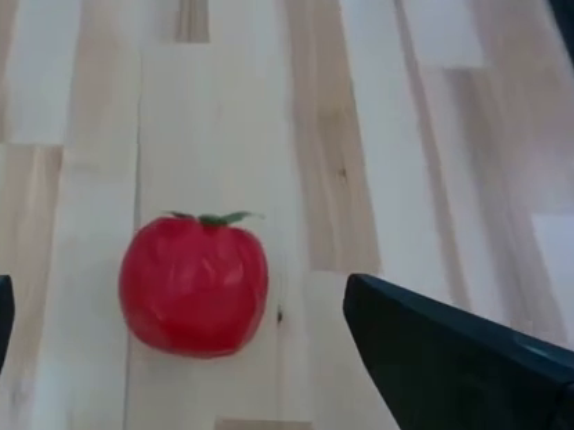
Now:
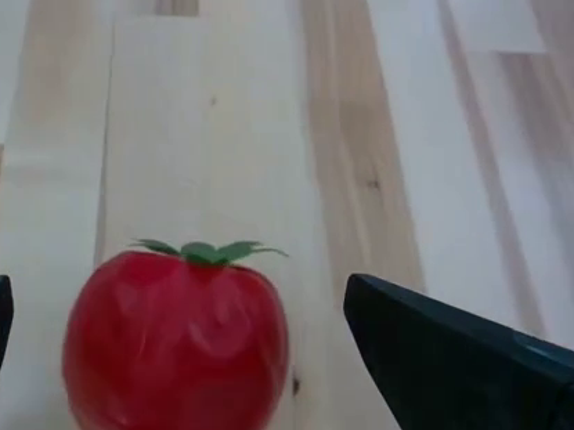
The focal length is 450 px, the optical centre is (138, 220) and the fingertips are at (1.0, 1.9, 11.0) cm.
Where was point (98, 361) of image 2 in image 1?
[144, 285]
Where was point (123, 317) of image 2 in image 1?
[159, 258]
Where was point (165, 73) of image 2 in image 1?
[182, 89]
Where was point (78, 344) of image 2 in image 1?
[129, 274]
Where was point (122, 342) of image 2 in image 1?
[158, 272]
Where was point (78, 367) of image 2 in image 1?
[130, 290]
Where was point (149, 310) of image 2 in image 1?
[176, 253]
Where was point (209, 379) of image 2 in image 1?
[215, 295]
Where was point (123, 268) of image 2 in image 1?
[158, 228]
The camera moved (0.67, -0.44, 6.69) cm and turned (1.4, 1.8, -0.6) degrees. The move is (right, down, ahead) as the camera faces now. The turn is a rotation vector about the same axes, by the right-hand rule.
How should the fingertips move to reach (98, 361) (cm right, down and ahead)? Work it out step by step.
In image 1: (144, 285)
Lens distortion: small
With the camera's turn undone = (144, 285) rotated by (-1.4, -1.8, 0.6) degrees = (129, 296)
Disparity in y = 296 - 361 = -65 px
Pixels from centre = 296 - 220 = 76 px
Depth = (focal length * move down - pixels from centre * move ahead) / disparity = (450 * (-0.44) - 76 * 6.69) / (-65) = (-198 - 508.44) / (-65) = -706.44 / (-65) = 10.9 cm
Right of the camera = (x - centre x) * depth / focal length = (98 - 138) * 10.9 / 450 = -1.0 cm
Down from the camera = (y - centre y) * depth / focal length = (361 - 220) * 10.9 / 450 = 3.4 cm
Offset = (right, down, depth) - fingertips = (-1.0, 3.4, 10.9) - (1.0, 1.9, 11.0) = (-2.0, 1.5, -0.1) cm
Between the fingers? maybe
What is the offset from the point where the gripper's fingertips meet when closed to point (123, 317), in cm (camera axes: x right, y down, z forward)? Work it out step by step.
In image 1: (159, 258)
Lens distortion: small
With the camera's turn undone = (159, 258) rotated by (-1.4, -1.8, 0.6) degrees = (144, 269)
Disparity in y = 269 - 317 = -48 px
Pixels from centre = 269 - 220 = 49 px
Depth = (focal length * move down - pixels from centre * move ahead) / disparity = (450 * (-0.44) - 49 * 6.69) / (-48) = (-198 - 327.81) / (-48) = -525.81 / (-48) = 11.0 cm
Right of the camera = (x - centre x) * depth / focal length = (123 - 138) * 11.0 / 450 = -0.4 cm
Down from the camera = (y - centre y) * depth / focal length = (317 - 220) * 11.0 / 450 = 2.4 cm
Offset = (right, down, depth) - fingertips = (-0.4, 2.4, 11.0) - (1.0, 1.9, 11.0) = (-1.4, 0.5, 0.0) cm
Between the fingers? yes
